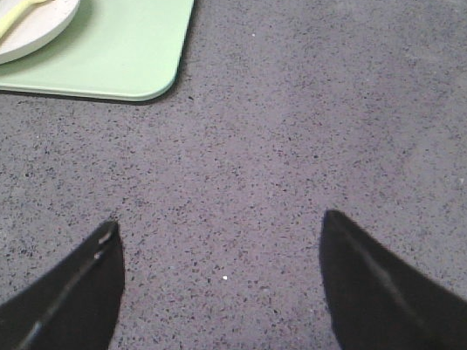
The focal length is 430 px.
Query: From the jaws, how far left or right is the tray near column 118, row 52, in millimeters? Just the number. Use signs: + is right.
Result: -106
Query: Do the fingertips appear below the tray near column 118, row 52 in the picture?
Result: yes
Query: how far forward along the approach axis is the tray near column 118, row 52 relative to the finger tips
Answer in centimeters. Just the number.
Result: 33.6
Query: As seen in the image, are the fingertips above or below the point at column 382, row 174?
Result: below
